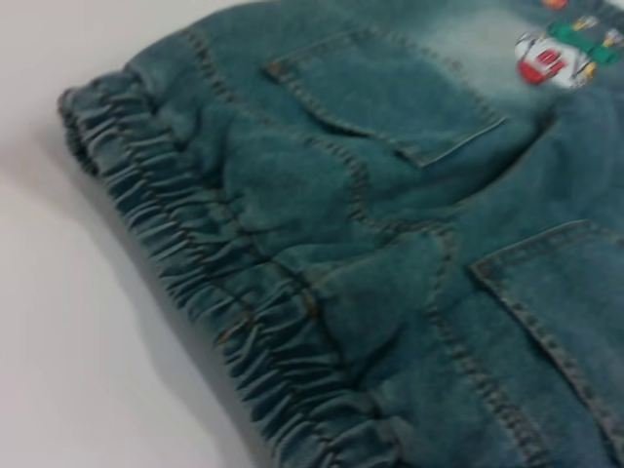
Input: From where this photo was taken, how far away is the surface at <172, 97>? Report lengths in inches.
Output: Looks like 11.5 in.
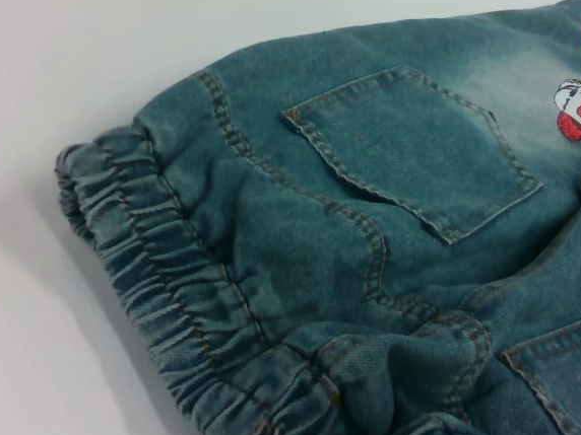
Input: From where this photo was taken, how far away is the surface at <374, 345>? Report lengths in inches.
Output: Looks like 9.6 in.
